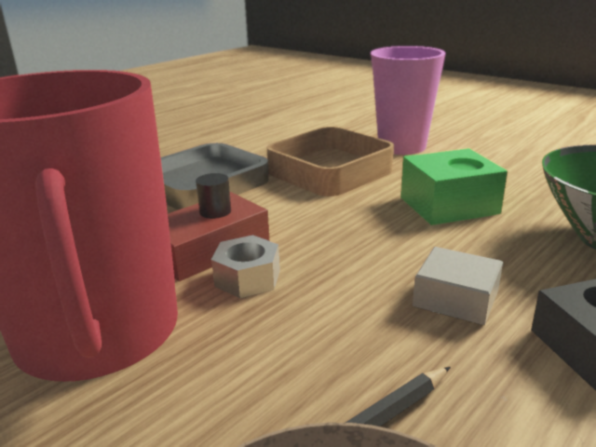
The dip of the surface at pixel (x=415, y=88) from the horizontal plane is 84°.
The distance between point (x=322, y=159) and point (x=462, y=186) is 16.8 cm.
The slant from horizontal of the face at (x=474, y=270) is 0°.
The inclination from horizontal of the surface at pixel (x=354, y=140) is 90°.
